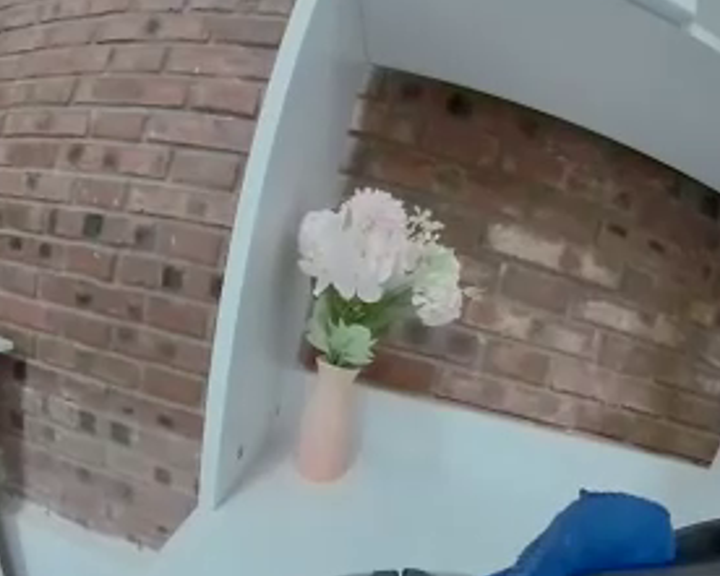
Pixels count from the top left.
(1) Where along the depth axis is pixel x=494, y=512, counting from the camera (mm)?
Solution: Around 395 mm.
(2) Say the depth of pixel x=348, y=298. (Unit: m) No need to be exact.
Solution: Around 0.31 m.
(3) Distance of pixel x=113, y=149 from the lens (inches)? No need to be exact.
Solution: Around 25 in.
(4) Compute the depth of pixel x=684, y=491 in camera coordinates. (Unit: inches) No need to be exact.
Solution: Around 18 in.
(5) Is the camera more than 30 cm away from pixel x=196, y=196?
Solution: Yes.
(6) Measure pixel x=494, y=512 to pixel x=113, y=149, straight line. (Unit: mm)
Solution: Around 801 mm.
